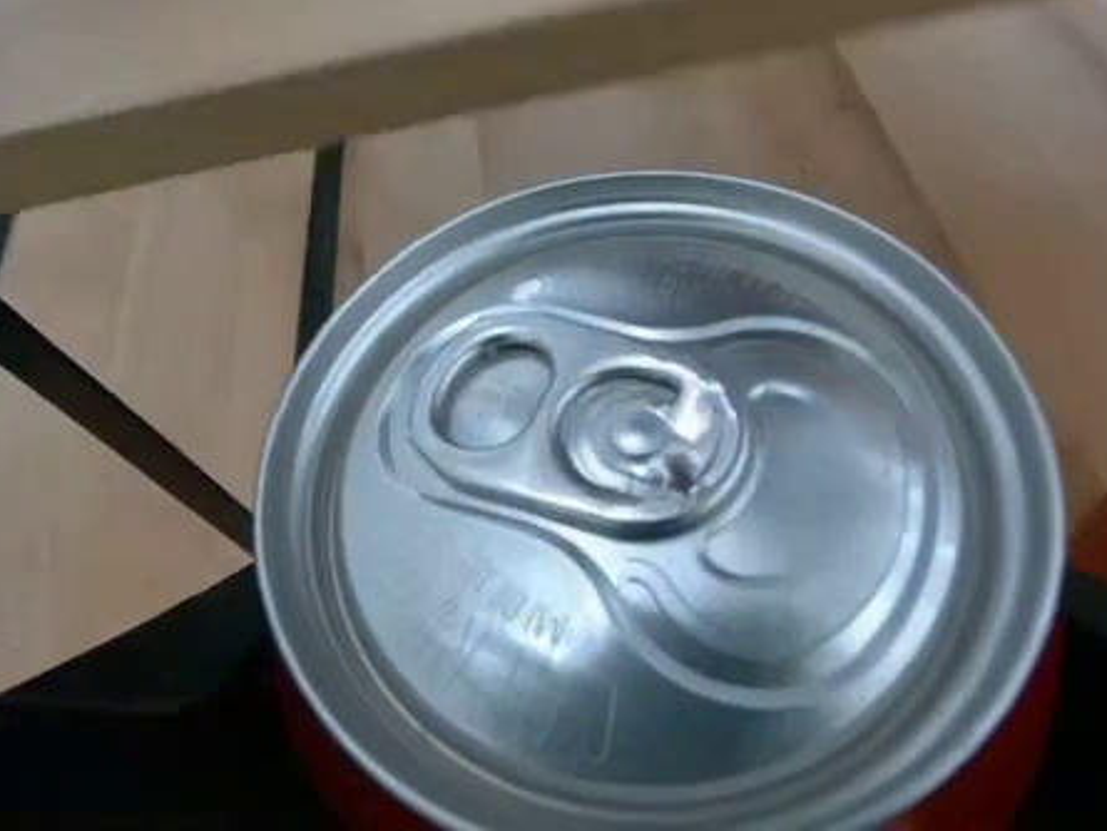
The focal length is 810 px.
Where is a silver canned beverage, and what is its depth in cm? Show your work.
Location: (662, 496)
Edges: (257, 505), (1060, 498)
Size in pixels = √((1060 − 257)² + (505 − 498)²) = 803 px
True size ≈ 6.6 cm
Distance from the camera = focal length × true size / size in pixels = 810 × 6.6 / 803 = 6.7 cm
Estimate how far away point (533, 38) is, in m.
0.104
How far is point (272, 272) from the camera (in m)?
0.293
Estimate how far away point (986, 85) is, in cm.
28.6
